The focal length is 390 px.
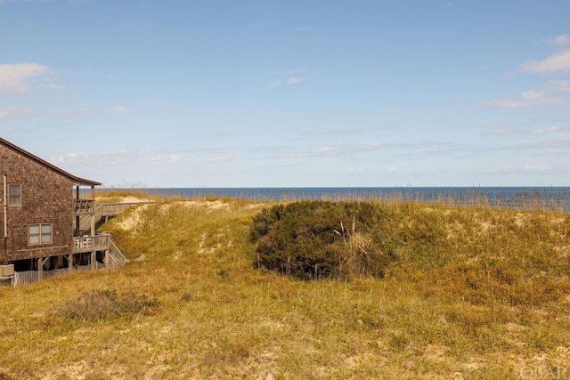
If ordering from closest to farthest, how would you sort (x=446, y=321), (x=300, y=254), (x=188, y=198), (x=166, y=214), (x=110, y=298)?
1. (x=446, y=321)
2. (x=110, y=298)
3. (x=300, y=254)
4. (x=166, y=214)
5. (x=188, y=198)

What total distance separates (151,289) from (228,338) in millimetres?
8051

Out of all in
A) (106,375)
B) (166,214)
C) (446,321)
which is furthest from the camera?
(166,214)

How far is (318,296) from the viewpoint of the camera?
1777 centimetres

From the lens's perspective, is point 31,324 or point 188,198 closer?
point 31,324

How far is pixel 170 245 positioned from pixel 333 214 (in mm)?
14291

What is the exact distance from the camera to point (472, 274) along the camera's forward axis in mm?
18891

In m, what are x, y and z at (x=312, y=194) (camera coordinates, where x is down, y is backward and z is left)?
(0.52, -45.44, -3.20)

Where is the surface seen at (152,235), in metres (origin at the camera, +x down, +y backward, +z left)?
(4.09, -34.81, 11.92)

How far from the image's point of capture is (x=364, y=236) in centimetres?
2255

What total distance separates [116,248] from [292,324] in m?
19.6

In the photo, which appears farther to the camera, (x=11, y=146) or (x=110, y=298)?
(x=11, y=146)

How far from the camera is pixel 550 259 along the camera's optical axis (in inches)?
780

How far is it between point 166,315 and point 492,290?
14.2m

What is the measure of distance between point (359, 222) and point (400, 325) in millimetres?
9801

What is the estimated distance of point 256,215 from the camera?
1123 inches

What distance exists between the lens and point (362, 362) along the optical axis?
11469 millimetres

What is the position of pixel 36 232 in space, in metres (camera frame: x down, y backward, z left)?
(2.77, -25.02, 16.06)

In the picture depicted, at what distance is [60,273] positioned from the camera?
25875 mm

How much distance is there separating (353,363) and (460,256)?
12683 mm

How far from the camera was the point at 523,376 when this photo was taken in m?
10.2

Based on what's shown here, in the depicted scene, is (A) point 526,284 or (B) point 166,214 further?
(B) point 166,214

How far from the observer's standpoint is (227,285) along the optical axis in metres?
20.7
